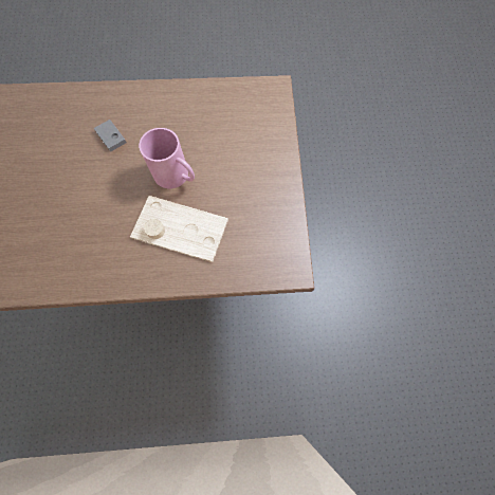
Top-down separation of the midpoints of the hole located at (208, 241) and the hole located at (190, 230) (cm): 4.8
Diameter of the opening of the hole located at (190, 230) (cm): 3.2
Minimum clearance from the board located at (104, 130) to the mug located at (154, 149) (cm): 9.8
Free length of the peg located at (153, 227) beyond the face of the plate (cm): 2.2
